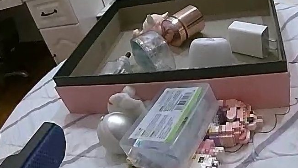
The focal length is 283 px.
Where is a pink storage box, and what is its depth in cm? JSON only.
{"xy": [247, 86], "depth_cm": 27.9}
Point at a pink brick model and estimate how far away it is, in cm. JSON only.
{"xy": [232, 121], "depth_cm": 26.2}
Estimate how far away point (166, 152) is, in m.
0.215
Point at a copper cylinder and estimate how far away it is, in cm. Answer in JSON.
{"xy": [184, 25], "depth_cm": 41.6}
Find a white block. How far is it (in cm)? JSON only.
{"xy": [248, 38], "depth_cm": 35.7}
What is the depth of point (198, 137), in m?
0.239
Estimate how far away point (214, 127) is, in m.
0.263
